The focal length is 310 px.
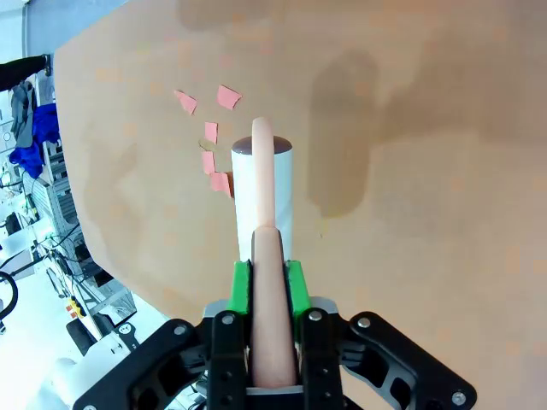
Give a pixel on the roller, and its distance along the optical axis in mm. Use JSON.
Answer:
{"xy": [262, 191], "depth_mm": 166}

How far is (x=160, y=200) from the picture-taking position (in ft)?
1.481

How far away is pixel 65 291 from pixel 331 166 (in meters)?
2.179

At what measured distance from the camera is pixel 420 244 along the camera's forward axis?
0.791ft

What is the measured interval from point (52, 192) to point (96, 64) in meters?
1.242

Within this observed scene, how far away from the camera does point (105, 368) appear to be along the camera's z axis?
2.112ft

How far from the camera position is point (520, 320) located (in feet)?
0.654

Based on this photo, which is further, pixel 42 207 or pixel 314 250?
pixel 42 207

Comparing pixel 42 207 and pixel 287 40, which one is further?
pixel 42 207

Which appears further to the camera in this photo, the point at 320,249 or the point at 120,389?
the point at 320,249

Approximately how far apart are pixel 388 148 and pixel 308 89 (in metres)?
0.086

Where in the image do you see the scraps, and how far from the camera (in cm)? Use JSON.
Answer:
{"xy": [209, 142], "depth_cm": 34.7}

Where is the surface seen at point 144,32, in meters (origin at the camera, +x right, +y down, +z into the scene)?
(-0.180, -0.247, 0.353)

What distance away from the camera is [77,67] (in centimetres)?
50.5

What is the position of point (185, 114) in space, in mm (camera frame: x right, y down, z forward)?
(-109, -117, 356)

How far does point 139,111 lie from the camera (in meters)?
0.411

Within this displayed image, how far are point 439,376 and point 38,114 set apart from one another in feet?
5.460

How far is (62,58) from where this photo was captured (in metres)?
0.543

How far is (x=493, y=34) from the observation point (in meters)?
0.152
